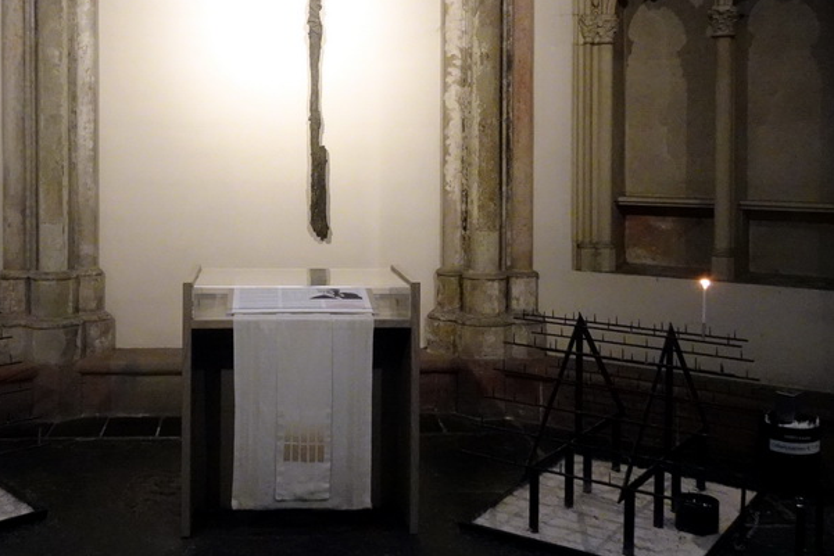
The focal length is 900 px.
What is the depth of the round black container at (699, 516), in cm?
361.5
